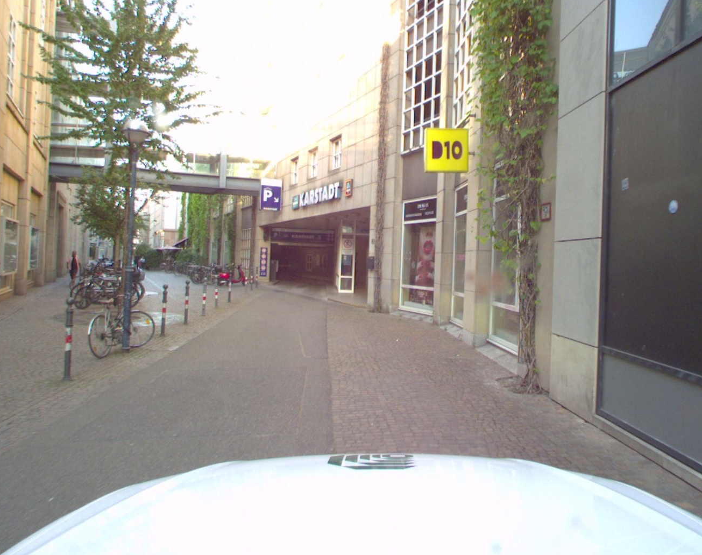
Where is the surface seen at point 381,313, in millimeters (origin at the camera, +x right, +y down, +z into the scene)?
(926, 1004, 15255)

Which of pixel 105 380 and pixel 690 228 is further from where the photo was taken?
pixel 105 380

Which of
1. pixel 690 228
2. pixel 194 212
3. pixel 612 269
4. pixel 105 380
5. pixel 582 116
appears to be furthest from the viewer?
pixel 194 212

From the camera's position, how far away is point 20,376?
6.92 m

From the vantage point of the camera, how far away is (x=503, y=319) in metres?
9.50

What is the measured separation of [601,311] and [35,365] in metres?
7.45

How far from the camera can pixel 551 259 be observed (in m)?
5.80

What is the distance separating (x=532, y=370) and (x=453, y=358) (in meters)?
1.98

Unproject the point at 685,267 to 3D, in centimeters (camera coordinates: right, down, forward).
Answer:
(237, -7, 362)

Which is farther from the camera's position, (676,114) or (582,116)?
(582,116)

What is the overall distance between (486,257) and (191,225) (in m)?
47.4

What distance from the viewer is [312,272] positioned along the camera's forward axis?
117 ft

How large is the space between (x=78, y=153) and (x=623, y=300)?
26.0m

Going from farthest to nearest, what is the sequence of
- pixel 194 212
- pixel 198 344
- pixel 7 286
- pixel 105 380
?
1. pixel 194 212
2. pixel 7 286
3. pixel 198 344
4. pixel 105 380

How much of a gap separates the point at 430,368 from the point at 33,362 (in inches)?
231

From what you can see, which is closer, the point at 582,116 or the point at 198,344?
the point at 582,116

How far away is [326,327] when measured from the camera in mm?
11850

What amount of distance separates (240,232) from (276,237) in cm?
564

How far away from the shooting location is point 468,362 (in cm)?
793

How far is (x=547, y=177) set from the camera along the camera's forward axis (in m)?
5.97

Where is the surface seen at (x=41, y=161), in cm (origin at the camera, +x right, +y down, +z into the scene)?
(-1297, -485, 2215)

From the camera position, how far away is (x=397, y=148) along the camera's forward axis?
49.7 ft

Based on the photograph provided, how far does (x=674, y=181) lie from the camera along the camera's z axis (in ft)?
12.4
